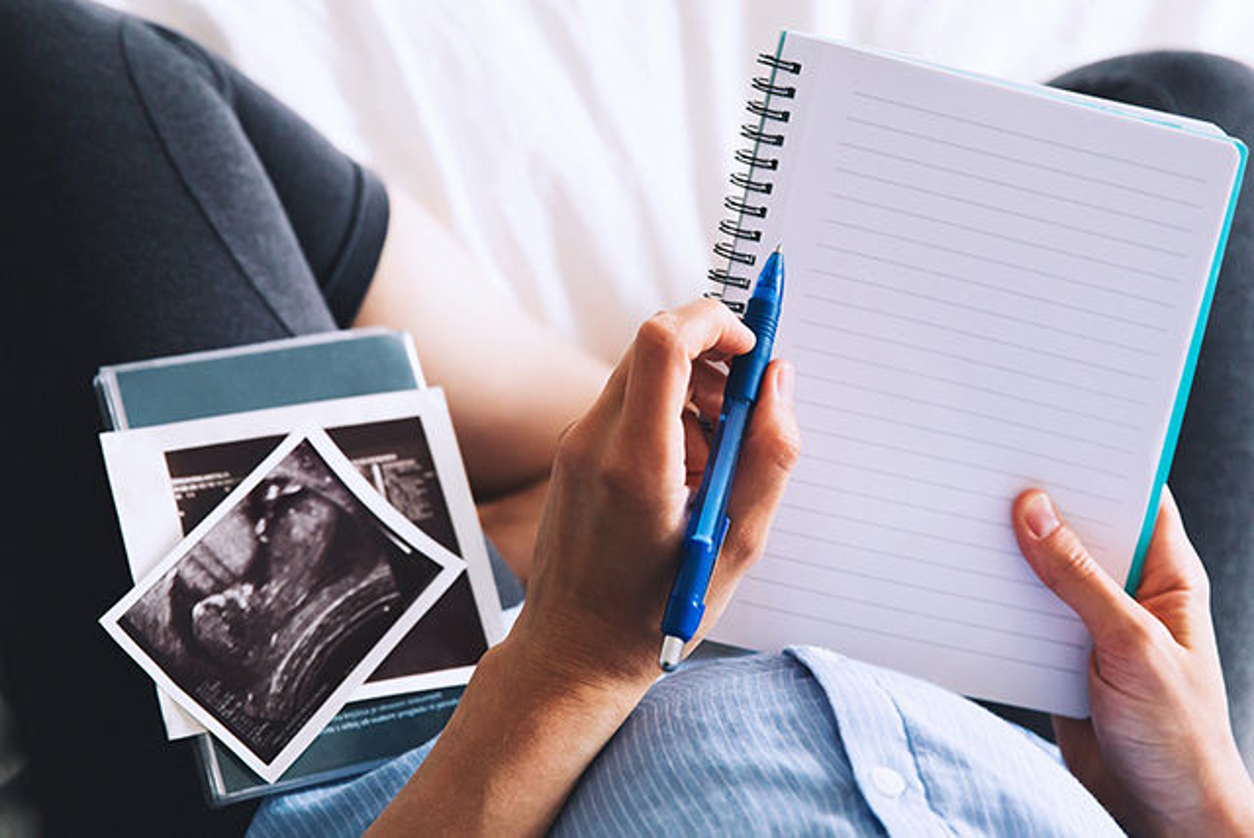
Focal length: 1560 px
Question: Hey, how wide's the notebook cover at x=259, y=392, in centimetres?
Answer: 12.1

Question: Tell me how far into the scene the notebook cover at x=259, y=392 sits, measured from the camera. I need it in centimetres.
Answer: 60.6

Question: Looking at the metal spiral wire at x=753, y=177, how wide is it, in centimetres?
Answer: 1.4

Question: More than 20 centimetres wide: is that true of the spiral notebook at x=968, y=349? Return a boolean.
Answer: false

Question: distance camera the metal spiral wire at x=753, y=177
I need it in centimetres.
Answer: 55.0

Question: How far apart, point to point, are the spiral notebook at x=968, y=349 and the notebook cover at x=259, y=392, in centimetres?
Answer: 26.9

